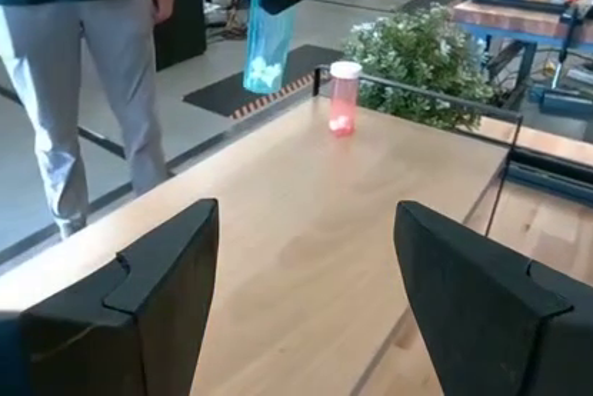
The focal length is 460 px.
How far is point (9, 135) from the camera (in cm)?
250.1
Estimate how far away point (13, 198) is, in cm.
199.7
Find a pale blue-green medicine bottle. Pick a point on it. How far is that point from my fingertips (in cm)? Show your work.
Where the fingertips would meet: at (315, 223), depth: about 11.0 cm
Pale blue-green medicine bottle: at (263, 36), depth: about 23.8 cm
Ahead = object depth - fingertip depth = 23.8 - 11.0 = 12.8 cm
Right of the fingertips: about -1.5 cm
Down from the fingertips: about -7.4 cm
Straight-line distance = sqrt(ahead^2 + right^2 + down^2) = sqrt(12.8^2 + (-1.5)^2 + (-7.4)^2) = 14.9 cm
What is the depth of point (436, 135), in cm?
41.6
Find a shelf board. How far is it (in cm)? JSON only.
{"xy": [285, 196], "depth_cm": 33.6}
